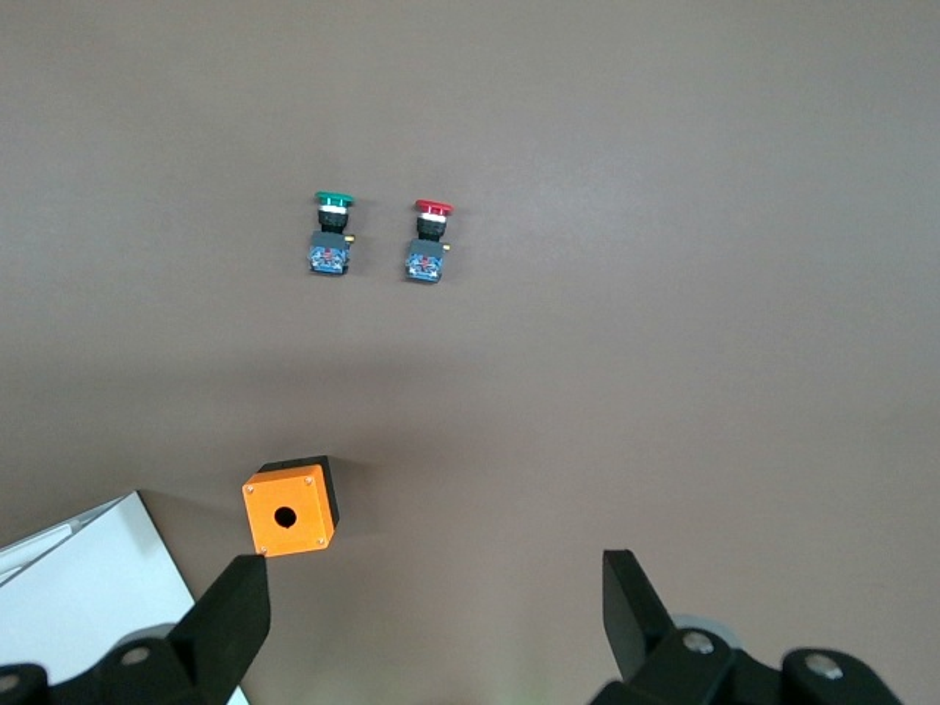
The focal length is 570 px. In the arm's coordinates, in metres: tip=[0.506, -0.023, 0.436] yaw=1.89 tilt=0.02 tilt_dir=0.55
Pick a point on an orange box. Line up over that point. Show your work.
Orange box: pixel (291, 507)
Where the gripper would land: (457, 356)
Gap right in the image ≈ -0.167 m
Gap up in the image ≈ -0.142 m
Image right, in the arm's axes = (cos(yaw), sin(yaw)) = (cos(1.89), sin(1.89)) = (-0.314, 0.949)
Image up, in the arm's axes = (-sin(yaw), cos(yaw)) = (-0.949, -0.314)
Move = gap right * image right + gap up * image up = -0.167 * (-0.314, 0.949) + (-0.142) * (-0.949, -0.314) = (0.187, -0.114) m
Goal = tip + move = (0.506, -0.023) + (0.187, -0.114) = (0.693, -0.137) m
Length of the move = sqrt(0.187^2 + (-0.114)^2) = 0.219 m
Lined up to begin with (within 0.02 m)? 0.219 >= 0.02, so no
